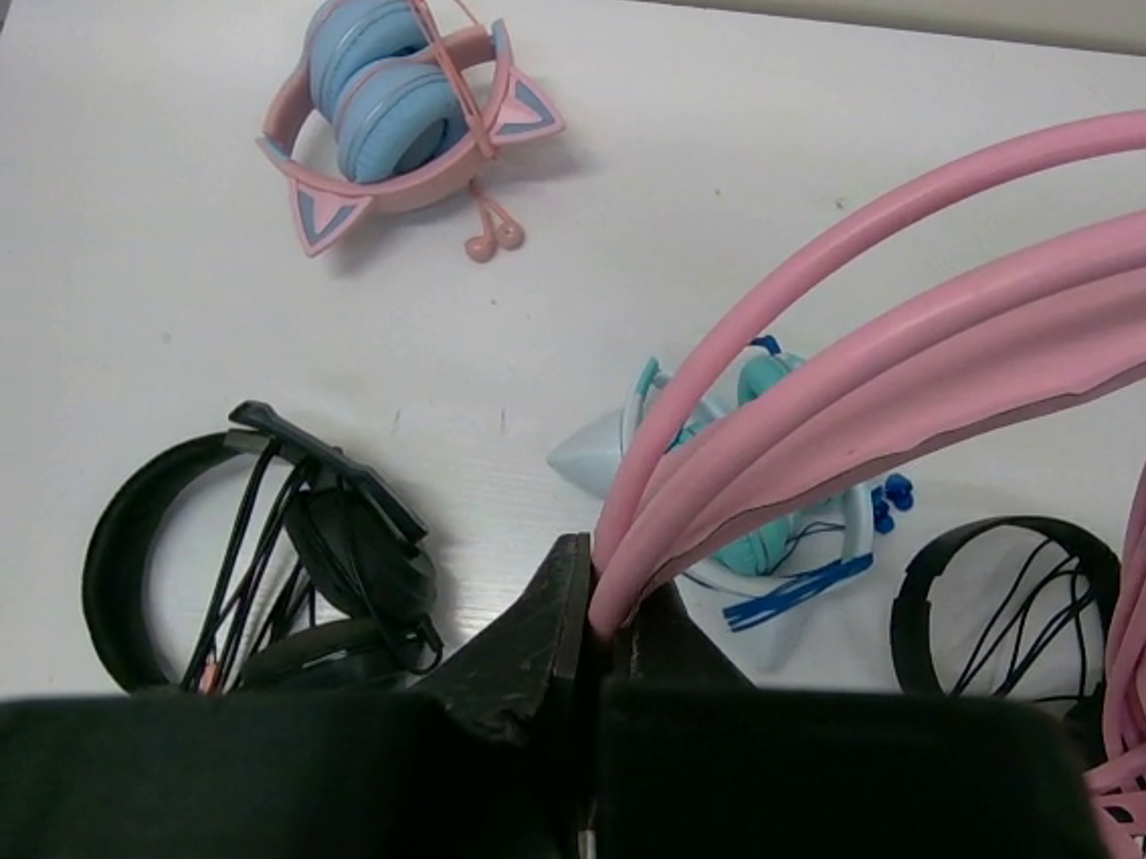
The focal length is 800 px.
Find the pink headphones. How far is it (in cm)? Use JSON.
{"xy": [378, 71], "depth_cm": 44.9}
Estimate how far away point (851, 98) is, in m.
0.546
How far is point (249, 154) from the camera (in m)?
0.517
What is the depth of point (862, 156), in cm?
53.6
